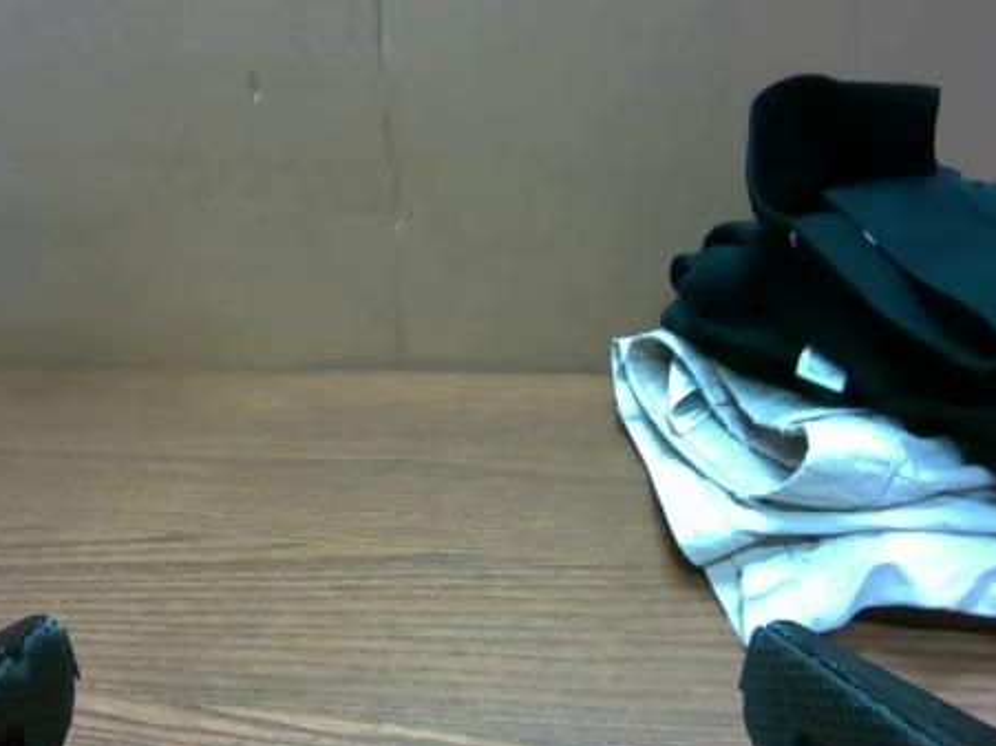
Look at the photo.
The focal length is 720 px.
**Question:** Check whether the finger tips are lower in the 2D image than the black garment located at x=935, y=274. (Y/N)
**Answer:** Y

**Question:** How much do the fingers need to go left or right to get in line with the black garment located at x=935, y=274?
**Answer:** 22.5 centimeters to the right

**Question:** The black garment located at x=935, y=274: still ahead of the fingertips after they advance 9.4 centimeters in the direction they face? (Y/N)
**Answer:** Y

